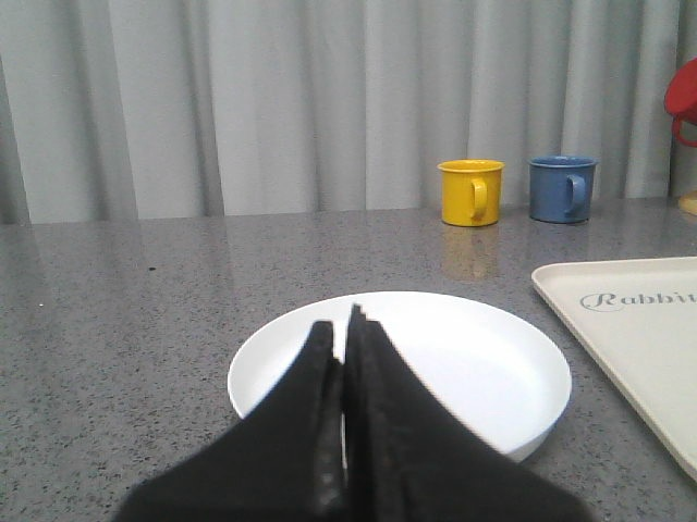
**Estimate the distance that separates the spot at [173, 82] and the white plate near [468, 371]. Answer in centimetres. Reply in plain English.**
~54.7 centimeters

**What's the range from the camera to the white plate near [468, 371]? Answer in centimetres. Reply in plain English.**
Roughly 32.2 centimeters from the viewpoint.

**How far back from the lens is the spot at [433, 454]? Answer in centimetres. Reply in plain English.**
6.8 centimeters, roughly.

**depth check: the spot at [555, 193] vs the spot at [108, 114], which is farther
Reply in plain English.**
The spot at [108, 114] is deeper.

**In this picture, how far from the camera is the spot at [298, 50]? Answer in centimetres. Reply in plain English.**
The depth is 67.6 centimeters.

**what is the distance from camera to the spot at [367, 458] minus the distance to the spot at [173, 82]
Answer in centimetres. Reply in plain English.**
Estimated -60.8 centimeters.

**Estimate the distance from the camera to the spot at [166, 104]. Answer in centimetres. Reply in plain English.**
Estimated at 69.4 centimeters.

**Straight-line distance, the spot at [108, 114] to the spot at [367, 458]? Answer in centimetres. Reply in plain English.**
~73.6 centimeters

